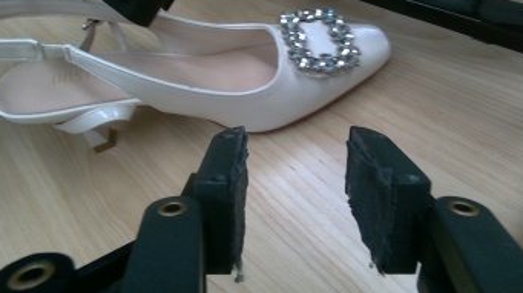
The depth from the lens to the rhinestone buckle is 7.4 inches.
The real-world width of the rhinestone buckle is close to 1.5 inches.
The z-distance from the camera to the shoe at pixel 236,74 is 9.0 inches.
